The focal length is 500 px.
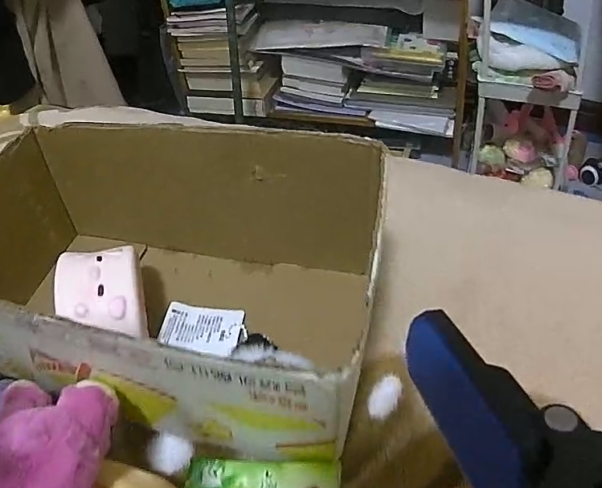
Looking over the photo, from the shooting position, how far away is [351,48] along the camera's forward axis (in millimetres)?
1011

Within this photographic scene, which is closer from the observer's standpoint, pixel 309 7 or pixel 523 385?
pixel 523 385

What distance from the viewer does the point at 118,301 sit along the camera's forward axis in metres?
0.27

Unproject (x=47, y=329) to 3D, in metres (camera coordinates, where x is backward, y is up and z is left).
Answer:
(-0.196, -0.041, 0.109)

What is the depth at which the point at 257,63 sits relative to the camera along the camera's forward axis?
1.07m

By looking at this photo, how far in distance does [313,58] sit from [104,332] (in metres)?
0.97

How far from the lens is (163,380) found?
202 millimetres

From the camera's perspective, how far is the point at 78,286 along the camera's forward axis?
0.882 feet

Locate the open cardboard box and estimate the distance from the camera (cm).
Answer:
[204, 162], 29.8 cm

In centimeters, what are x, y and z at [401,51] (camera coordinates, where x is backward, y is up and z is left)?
(-97.3, 39.1, -22.3)

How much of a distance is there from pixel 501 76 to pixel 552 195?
460 millimetres

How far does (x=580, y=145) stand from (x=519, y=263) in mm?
917

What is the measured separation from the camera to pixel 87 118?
55.7 centimetres

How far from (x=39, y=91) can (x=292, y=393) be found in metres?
1.19

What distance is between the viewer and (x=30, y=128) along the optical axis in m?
0.30

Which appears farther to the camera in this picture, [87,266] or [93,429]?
[87,266]

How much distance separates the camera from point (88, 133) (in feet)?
0.98

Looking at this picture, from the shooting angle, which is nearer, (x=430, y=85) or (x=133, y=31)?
(x=430, y=85)
